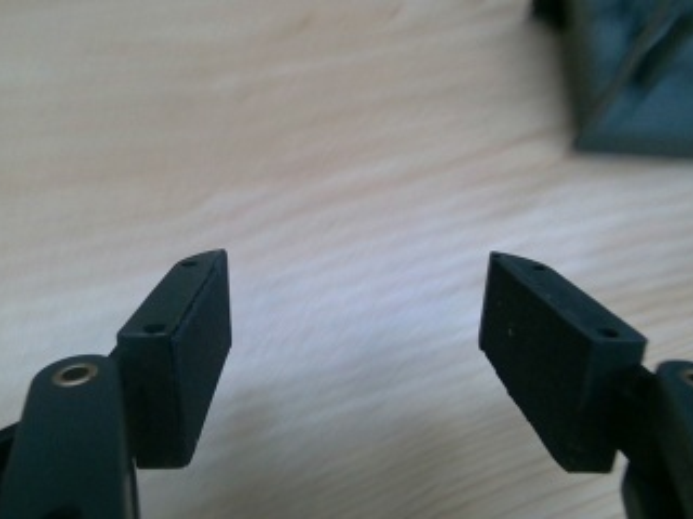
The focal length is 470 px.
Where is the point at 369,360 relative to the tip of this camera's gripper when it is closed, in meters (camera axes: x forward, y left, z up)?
(0.021, -0.005, -0.021)

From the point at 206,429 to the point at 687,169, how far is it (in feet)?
0.64

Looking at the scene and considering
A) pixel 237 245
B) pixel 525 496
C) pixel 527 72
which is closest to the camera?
pixel 525 496

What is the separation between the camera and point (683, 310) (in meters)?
0.15

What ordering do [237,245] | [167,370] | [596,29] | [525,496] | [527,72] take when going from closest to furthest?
[167,370] → [525,496] → [237,245] → [596,29] → [527,72]

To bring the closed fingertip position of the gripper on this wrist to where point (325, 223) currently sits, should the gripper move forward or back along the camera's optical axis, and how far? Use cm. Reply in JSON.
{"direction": "forward", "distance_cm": 4.3}

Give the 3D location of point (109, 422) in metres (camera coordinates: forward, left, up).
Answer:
(0.055, 0.029, -0.020)

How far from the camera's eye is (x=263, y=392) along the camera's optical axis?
127 millimetres

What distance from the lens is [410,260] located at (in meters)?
0.15

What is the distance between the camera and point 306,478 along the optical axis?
0.12 m

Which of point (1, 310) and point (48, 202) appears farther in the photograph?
point (48, 202)

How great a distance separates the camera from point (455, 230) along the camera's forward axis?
0.16 meters

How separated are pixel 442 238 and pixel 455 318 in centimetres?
2.9

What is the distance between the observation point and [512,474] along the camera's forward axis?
0.12 m

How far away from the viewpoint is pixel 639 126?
17.2 cm

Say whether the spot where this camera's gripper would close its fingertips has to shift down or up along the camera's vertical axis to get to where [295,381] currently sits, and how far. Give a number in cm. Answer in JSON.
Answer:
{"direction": "down", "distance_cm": 2.6}

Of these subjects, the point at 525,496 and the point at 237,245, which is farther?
the point at 237,245

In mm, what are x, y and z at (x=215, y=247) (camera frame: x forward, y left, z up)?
(148, 42, 4)

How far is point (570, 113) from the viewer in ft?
0.65

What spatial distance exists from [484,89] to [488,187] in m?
0.05

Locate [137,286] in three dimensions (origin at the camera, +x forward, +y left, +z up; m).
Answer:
(0.138, 0.063, -0.008)

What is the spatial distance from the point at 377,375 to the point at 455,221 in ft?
0.20

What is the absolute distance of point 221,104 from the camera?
18.0 centimetres

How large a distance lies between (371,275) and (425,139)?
65 millimetres

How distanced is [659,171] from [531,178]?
5.0 cm

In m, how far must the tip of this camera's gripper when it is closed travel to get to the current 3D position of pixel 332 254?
0.04

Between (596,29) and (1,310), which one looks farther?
(596,29)
